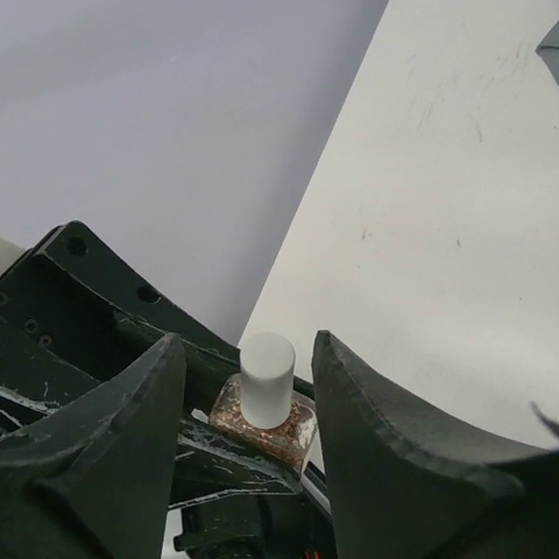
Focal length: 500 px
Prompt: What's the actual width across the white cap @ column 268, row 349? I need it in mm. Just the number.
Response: 14

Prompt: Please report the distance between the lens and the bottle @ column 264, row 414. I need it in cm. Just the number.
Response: 15.3

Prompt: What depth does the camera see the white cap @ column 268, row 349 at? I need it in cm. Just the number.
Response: 14.1

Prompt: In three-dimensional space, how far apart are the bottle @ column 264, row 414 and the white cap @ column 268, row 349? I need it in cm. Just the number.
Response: 2.4

